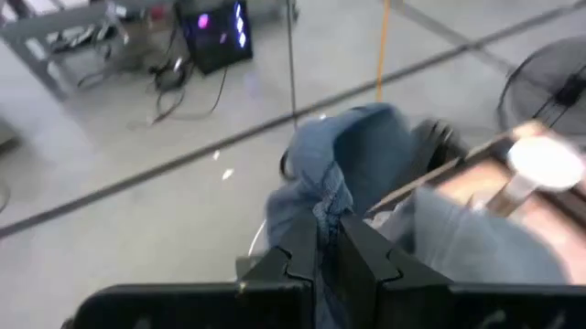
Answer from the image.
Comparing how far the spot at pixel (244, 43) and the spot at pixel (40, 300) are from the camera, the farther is the spot at pixel (244, 43).
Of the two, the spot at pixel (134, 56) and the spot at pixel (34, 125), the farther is the spot at pixel (134, 56).
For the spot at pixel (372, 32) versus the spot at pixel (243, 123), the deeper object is the spot at pixel (372, 32).
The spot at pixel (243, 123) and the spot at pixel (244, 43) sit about 74 cm from each other.
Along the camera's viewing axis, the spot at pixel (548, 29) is 261 cm out.
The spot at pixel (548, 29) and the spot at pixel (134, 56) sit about 357 cm from each other.
